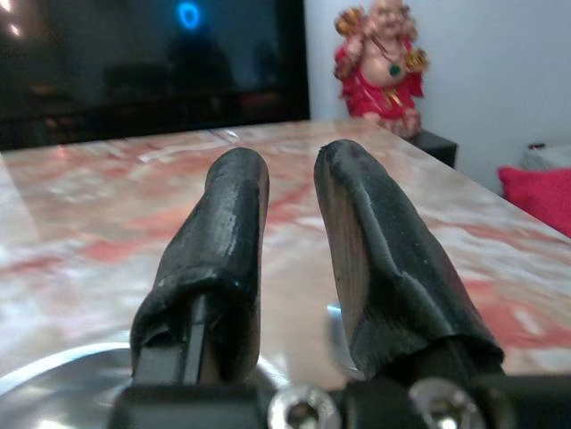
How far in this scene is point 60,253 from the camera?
34.1 cm

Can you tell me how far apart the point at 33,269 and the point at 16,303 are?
0.055 m

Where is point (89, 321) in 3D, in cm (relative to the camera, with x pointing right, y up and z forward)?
(-13.3, -7.4, 23.9)

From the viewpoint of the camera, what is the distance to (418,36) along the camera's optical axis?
3.552 feet

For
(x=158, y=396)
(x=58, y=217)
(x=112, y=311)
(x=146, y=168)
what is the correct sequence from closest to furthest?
1. (x=158, y=396)
2. (x=112, y=311)
3. (x=58, y=217)
4. (x=146, y=168)

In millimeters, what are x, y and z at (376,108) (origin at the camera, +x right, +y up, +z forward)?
(268, 306, 1022)

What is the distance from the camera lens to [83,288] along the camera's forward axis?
0.279 m

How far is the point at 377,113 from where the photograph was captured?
3.353 ft

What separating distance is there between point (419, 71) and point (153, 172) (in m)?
0.830

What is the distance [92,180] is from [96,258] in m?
0.283

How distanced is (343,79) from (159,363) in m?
1.103

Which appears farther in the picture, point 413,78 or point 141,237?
point 413,78

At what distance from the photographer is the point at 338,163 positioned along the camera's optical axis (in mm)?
81

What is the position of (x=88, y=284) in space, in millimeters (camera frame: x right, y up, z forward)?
(-158, -57, 282)

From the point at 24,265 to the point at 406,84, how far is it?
101.1cm

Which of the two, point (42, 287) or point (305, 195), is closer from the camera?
point (42, 287)

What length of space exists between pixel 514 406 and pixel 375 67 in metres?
1.059

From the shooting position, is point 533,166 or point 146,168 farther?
point 533,166

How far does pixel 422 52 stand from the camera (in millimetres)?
1010

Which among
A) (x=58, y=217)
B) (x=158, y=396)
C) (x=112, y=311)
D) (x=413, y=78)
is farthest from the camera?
(x=413, y=78)

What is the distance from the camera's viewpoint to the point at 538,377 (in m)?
0.055

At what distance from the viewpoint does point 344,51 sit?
1006 mm

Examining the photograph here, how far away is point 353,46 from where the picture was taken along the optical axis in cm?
99.0
